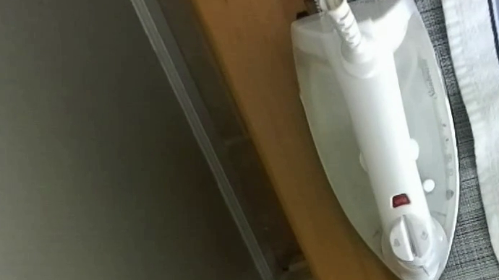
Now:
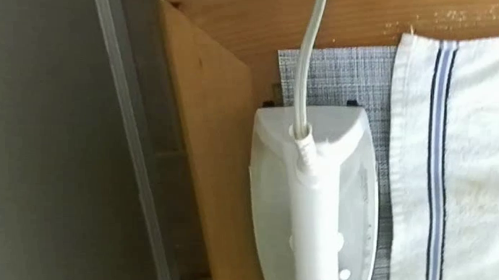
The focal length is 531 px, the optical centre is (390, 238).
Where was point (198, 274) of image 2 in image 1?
[292, 252]
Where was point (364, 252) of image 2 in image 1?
[444, 156]
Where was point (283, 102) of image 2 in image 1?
[320, 15]
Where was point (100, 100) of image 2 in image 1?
[159, 98]
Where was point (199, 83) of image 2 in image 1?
[229, 18]
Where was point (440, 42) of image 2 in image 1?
out of view
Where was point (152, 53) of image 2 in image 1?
[197, 44]
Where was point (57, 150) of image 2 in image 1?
[128, 150]
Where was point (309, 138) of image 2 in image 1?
[345, 7]
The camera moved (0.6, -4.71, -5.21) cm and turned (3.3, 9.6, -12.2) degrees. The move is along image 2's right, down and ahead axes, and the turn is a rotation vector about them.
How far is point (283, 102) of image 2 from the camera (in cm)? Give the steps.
In image 1: (320, 15)
Lens distortion: small
Without the rotation = (320, 15) rotated by (-3.3, -9.6, 12.2) degrees = (277, 25)
Shift in y = 25 − 102 = -77 px
Pixels from centre = 25 − 238 = -213 px
Depth = (focal length × move down − pixels from centre × move ahead) ÷ shift = (531 × (-4.71) − (-213) × (-5.21)) ÷ (-77) = (-2501.01 − 1109.73) ÷ (-77) = -3610.74 ÷ (-77) = 46.9 cm
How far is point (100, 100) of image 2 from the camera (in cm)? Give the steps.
In image 1: (159, 98)
Lens distortion: small
Without the rotation = (159, 98) rotated by (-3.3, -9.6, 12.2) degrees = (85, 61)
Shift in y = 61 − 100 = -39 px
Pixels from centre = 61 − 238 = -177 px
Depth = (focal length × move down − pixels from centre × move ahead) ÷ shift = (531 × (-4.71) − (-177) × (-5.21)) ÷ (-39) = (-2501.01 − 922.17) ÷ (-39) = -3423.18 ÷ (-39) = 87.8 cm
